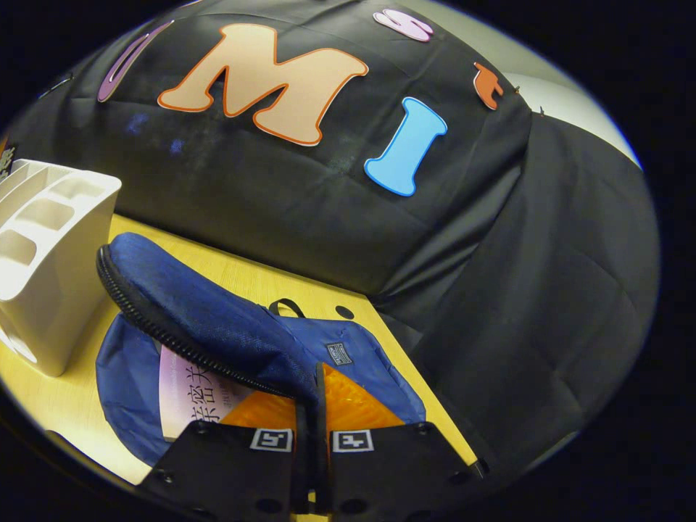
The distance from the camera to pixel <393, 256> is 65.4 cm.
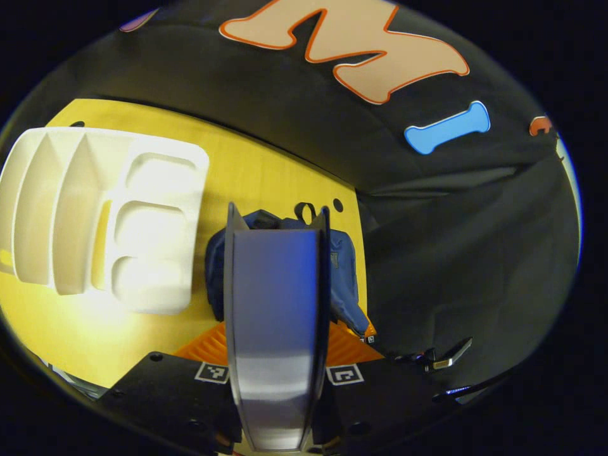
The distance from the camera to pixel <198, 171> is 23.8 cm.
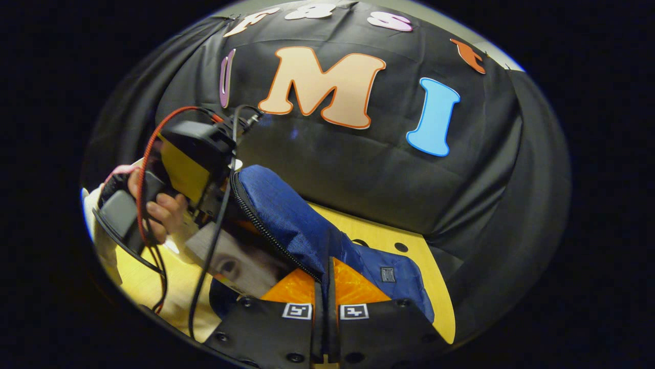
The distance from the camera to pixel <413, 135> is 42.5 cm.
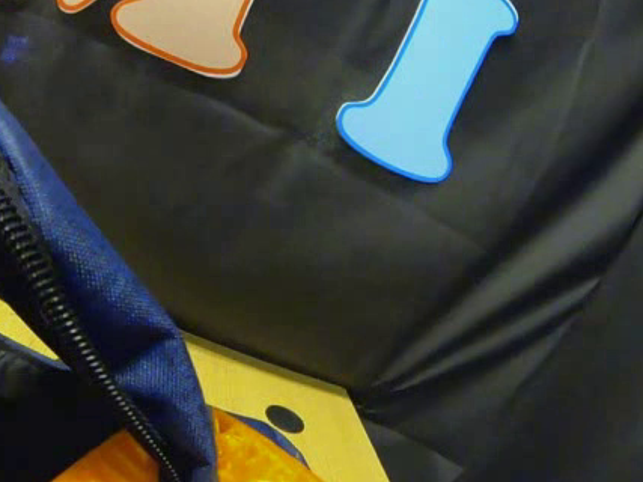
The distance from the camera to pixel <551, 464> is 67.2 cm.
